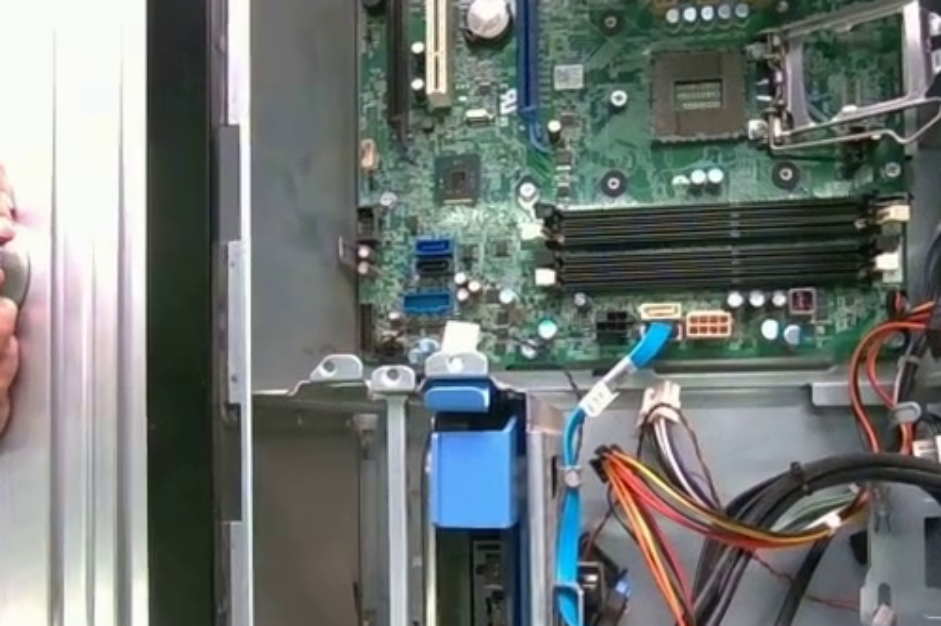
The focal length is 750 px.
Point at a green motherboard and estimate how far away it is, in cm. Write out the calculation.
Location: (562, 204)
Endpoints: (357, 166), (906, 166)
Span in pixels = 906 - 357 = 549 px
Real span ≈ 24.2 cm
Depth = focal length * real span / span in pixels = 750 * 24.2 / 549 = 33.1 cm
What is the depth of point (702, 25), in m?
0.330
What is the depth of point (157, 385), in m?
0.198
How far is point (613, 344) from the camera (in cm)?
33.4
